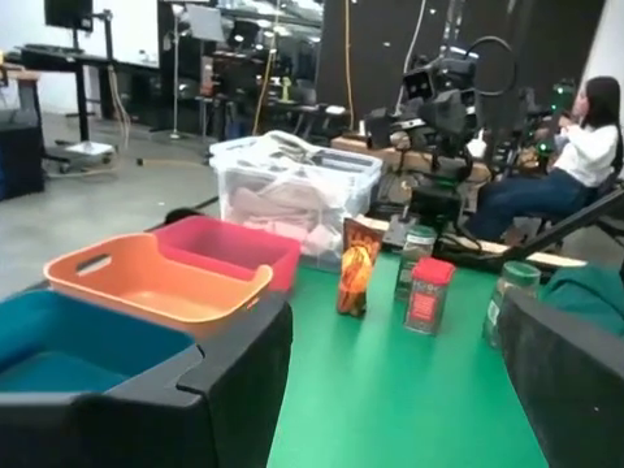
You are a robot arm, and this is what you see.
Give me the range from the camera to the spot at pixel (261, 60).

156.8 inches

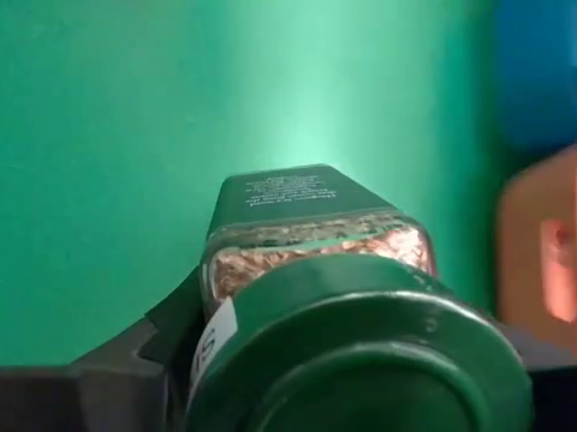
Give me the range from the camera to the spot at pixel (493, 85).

10.6 inches

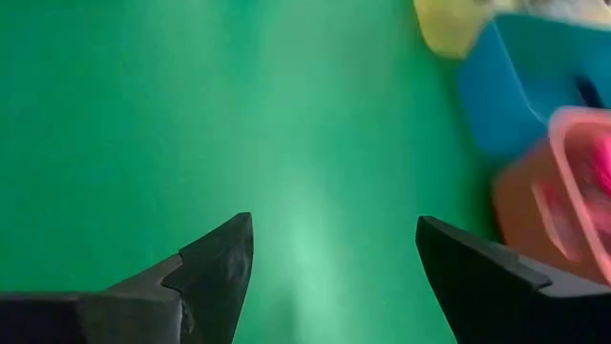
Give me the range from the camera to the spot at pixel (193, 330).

2.4 inches

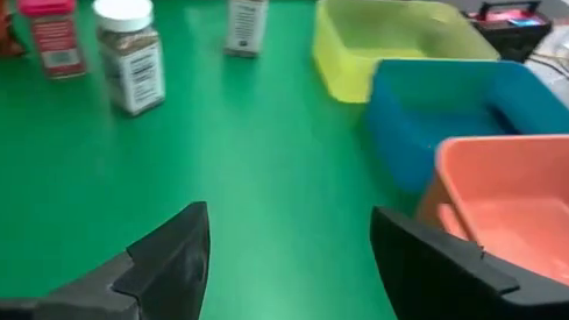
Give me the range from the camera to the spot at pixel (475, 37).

18.0 inches

